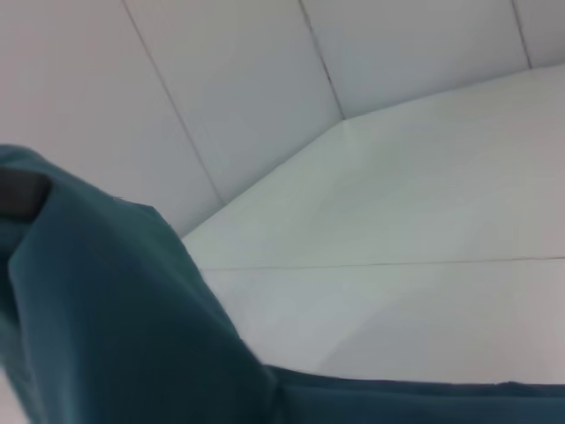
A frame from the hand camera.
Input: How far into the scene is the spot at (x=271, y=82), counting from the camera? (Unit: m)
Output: 1.036 m.
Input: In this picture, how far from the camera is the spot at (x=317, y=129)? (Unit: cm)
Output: 111.5 cm.
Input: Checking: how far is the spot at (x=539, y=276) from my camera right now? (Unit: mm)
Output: 370 mm.
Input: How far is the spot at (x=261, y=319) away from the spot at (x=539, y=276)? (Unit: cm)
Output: 23.0 cm.
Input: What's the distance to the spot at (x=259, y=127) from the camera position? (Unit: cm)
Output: 100.7 cm.
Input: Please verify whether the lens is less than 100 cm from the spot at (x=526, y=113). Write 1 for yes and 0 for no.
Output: 1
